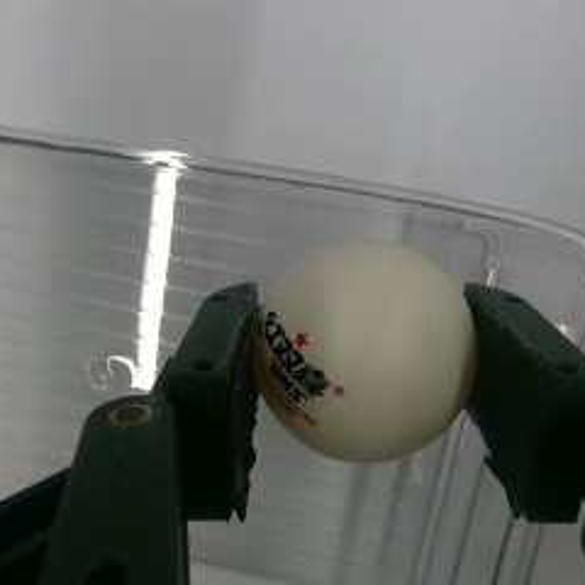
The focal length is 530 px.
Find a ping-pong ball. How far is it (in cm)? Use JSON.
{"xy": [366, 335], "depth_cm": 6.8}
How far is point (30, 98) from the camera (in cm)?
17.5
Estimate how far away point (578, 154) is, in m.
0.163
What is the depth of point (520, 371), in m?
0.075
